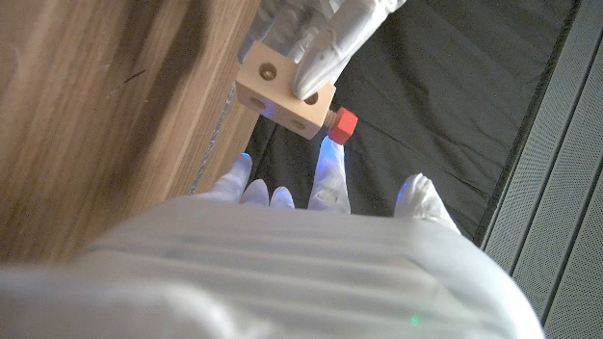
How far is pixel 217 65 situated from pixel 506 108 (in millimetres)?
891

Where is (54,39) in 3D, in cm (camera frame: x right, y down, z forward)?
(-12.5, -6.1, 11.3)

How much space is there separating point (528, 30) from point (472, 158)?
0.426 m

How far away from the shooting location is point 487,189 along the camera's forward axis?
700mm

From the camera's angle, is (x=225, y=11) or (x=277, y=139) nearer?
(x=225, y=11)

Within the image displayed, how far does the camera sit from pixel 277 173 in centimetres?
61.6

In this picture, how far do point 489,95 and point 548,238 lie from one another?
102.4 cm

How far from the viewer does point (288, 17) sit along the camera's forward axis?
0.589ft

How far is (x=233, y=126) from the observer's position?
434 millimetres

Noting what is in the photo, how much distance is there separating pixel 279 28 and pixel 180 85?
0.118 metres

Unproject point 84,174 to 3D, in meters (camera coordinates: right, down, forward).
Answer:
(-0.156, 0.004, 0.157)

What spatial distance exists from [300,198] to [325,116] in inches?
19.54

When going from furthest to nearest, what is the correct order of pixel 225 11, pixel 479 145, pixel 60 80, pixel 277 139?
pixel 479 145 > pixel 277 139 > pixel 225 11 > pixel 60 80

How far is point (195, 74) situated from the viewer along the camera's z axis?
0.796ft

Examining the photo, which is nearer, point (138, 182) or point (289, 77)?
point (289, 77)

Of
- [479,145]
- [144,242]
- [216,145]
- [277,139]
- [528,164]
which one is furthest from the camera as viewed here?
[528,164]

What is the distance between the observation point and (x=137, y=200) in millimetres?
227

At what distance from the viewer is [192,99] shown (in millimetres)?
254

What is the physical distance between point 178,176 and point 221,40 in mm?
171

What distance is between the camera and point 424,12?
66.2cm

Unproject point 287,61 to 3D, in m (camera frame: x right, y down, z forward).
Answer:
(-0.008, -0.061, 0.133)

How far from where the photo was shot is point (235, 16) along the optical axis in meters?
0.278

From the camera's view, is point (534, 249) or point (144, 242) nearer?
point (144, 242)
